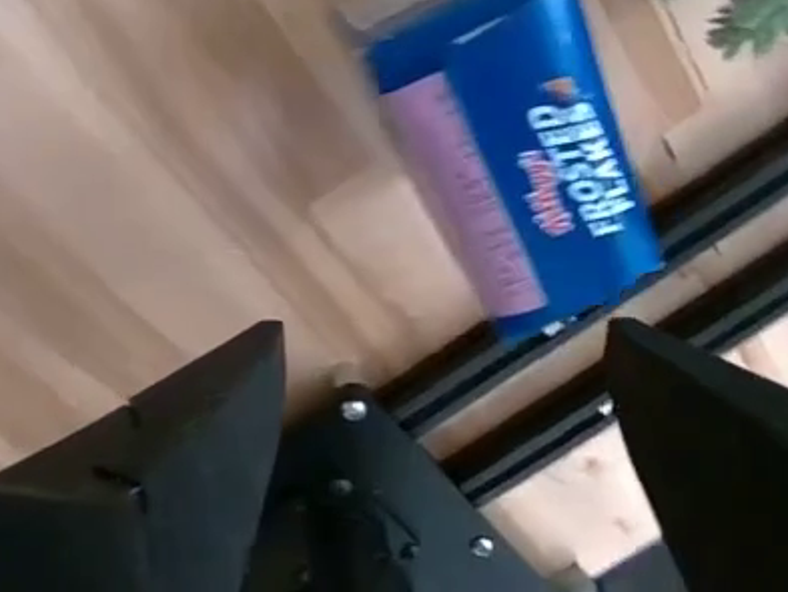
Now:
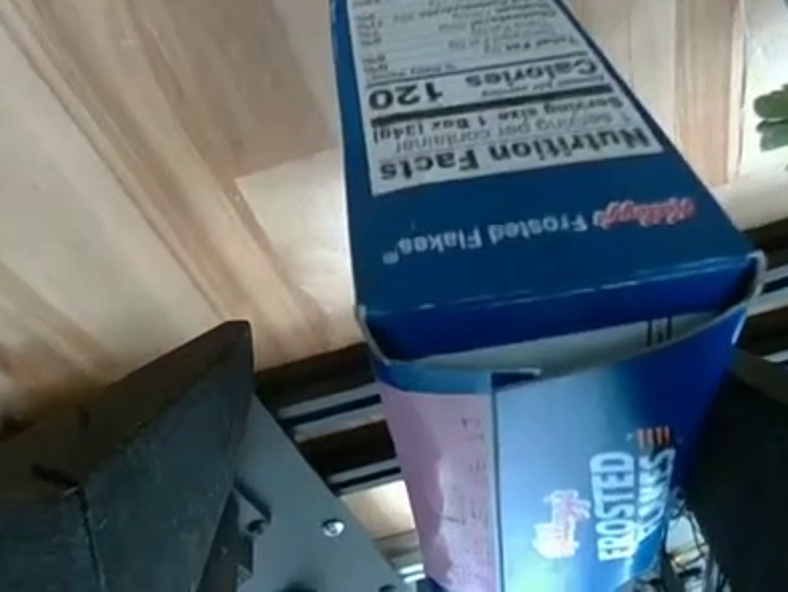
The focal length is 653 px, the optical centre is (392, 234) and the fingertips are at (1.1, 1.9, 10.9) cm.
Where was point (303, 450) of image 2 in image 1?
[436, 458]
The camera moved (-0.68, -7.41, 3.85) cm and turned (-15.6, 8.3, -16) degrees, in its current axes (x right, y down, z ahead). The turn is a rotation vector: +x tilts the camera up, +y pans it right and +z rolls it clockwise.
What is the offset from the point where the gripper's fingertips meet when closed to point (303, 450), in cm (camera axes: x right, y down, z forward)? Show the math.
Match in image 1: (436, 458)
Lens distortion: small
Without the rotation = (436, 458) rotated by (15.6, -8.3, 16) degrees = (306, 265)
Parallax in y = 265 − 450 = -185 px
Pixels from centre = 265 − 234 = 31 px
Depth = (focal length × move down − pixels from centre × move ahead) ÷ parallax = (653 × (-7.41) − 31 × 3.85) ÷ (-185) = (-4838.73 − 119.35) ÷ (-185) = -4958.08 ÷ (-185) = 26.8 cm
Right of the camera = (x − centre x) × depth ÷ focal length = (303 − 392) × 26.8 ÷ 653 = -3.7 cm
Down from the camera = (y − centre y) × depth ÷ focal length = (450 − 234) × 26.8 ÷ 653 = 8.9 cm
From the fingertips = (right, down, depth) − fingertips = (-3.7, 8.9, 26.8) − (1.1, 1.9, 10.9) = (-4.8, 7.0, 15.9) cm
Between the fingers? no
